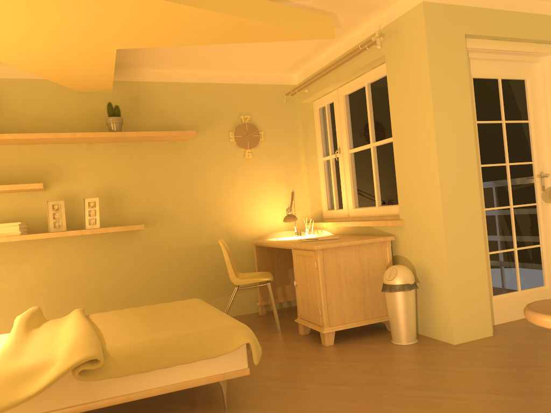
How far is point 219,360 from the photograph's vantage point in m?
2.37

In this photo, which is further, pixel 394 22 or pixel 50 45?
pixel 394 22

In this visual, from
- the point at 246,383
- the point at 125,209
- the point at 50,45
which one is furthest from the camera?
the point at 125,209

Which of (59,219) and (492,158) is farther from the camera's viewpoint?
(59,219)

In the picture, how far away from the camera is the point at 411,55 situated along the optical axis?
3334mm

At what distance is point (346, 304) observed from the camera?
3486 millimetres

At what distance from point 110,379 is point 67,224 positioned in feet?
7.61

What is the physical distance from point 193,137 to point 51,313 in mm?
1954

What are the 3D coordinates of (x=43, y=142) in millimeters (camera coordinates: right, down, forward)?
(-1943, -538, 3993)

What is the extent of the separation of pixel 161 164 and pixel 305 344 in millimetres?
2149

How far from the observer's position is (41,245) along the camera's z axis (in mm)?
4051

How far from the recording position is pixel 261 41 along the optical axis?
3266 mm

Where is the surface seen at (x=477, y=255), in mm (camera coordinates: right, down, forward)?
(1380, 334, 3269)

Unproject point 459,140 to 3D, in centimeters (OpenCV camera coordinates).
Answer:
(126, -45, 326)

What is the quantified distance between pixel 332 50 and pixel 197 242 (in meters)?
2.18

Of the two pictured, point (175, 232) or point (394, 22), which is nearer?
point (394, 22)

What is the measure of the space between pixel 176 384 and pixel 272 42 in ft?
9.35

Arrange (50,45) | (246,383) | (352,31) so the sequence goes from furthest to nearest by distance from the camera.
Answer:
1. (352,31)
2. (50,45)
3. (246,383)

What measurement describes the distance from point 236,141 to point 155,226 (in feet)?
3.78

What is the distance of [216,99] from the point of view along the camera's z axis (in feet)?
15.4

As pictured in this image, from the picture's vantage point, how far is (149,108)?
445 centimetres

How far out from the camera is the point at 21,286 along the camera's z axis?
398cm

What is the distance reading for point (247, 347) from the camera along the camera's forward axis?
2530 millimetres
